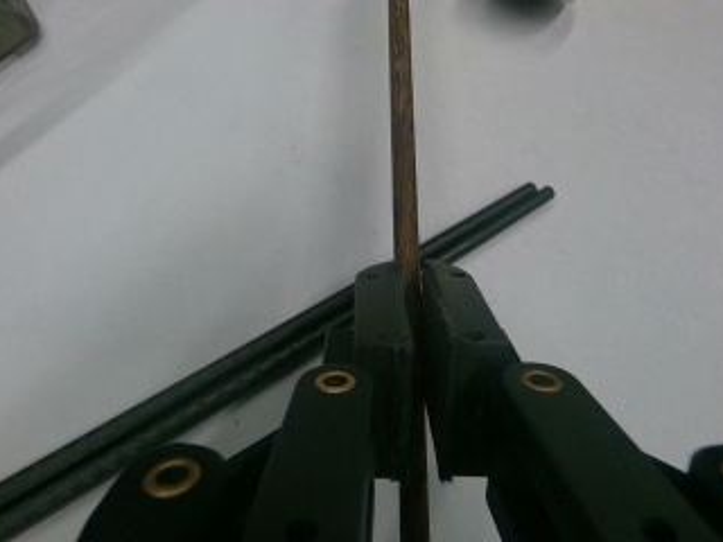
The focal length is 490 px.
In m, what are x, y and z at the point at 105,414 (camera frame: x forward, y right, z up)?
(0.118, -0.062, -0.035)

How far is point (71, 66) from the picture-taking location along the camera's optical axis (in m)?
0.165

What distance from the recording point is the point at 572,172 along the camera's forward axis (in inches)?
6.37

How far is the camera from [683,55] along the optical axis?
19.2 centimetres

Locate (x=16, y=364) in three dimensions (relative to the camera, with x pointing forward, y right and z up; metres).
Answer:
(0.121, -0.086, -0.023)

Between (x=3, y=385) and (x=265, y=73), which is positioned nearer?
(x=3, y=385)

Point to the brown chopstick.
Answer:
[401, 136]

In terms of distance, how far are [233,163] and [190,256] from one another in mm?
34

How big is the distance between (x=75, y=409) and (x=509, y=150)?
0.482 ft

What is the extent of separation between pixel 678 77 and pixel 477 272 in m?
0.123

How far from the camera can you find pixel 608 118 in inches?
6.85

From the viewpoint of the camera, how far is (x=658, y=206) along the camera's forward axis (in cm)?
15.8

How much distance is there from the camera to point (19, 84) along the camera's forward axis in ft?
0.524

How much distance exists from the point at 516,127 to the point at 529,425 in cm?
13.1

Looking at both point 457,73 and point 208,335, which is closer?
point 208,335

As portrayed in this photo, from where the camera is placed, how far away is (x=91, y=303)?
5.10 inches

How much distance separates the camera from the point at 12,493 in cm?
10.8

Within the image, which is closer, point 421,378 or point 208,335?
point 421,378
